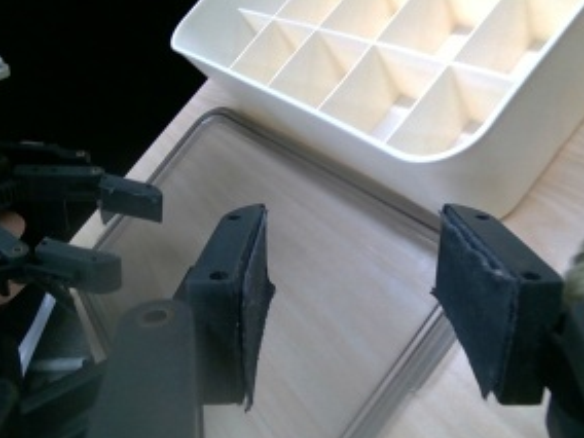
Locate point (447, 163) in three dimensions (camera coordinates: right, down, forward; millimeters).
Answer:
(60, -22, 170)

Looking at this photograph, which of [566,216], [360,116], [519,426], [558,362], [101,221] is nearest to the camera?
[558,362]

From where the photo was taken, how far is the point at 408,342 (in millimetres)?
219

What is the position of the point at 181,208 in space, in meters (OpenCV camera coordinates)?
(-0.091, -0.009, 0.375)

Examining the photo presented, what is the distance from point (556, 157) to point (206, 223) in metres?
0.24

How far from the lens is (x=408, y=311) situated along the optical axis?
226mm

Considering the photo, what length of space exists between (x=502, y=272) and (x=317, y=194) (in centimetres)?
22.6

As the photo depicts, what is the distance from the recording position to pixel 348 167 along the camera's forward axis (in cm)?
29.3

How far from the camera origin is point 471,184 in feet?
0.61

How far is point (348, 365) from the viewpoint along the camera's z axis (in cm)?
23.1

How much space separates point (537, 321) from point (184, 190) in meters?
0.34

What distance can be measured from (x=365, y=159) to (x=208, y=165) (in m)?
0.19

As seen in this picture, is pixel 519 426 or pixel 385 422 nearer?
pixel 519 426

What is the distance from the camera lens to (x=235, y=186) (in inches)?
13.79

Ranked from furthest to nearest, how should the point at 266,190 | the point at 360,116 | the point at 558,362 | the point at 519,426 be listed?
the point at 266,190 → the point at 360,116 → the point at 519,426 → the point at 558,362

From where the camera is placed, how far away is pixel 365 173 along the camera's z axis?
275mm

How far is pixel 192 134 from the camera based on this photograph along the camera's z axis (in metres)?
0.42

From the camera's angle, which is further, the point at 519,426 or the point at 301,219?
the point at 301,219

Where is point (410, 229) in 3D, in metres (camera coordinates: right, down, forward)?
(0.066, 0.006, 0.246)

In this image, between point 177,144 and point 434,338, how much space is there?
301mm

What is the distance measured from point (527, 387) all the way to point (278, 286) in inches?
8.34

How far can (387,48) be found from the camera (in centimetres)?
25.5
